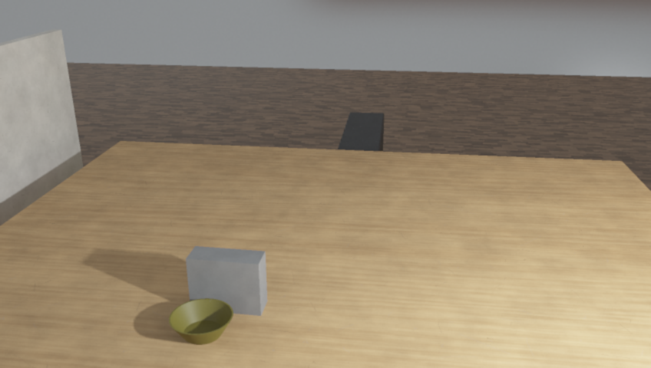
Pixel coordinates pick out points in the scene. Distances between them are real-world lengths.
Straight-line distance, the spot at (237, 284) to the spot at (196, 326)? 6.6 cm
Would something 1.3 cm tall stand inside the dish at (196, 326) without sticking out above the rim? Yes
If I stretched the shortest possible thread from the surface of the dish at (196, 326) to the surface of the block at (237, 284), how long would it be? 0.7 cm
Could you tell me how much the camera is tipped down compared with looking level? 22°
